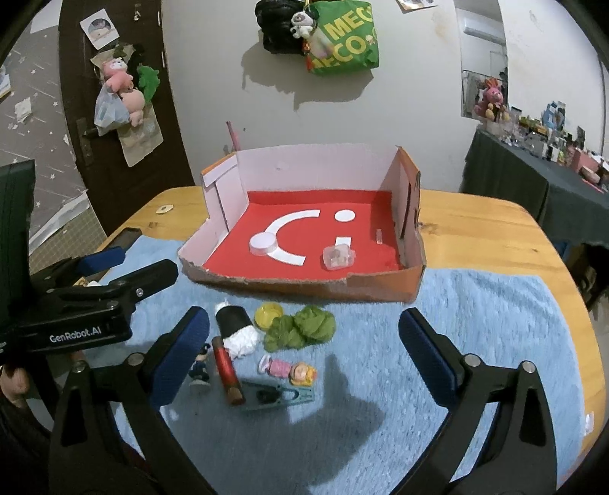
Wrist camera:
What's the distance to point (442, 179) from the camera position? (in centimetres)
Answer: 111.7 centimetres
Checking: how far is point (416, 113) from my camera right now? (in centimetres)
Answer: 95.1 centimetres
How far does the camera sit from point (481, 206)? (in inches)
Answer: 14.4 inches
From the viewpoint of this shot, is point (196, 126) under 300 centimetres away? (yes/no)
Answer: yes
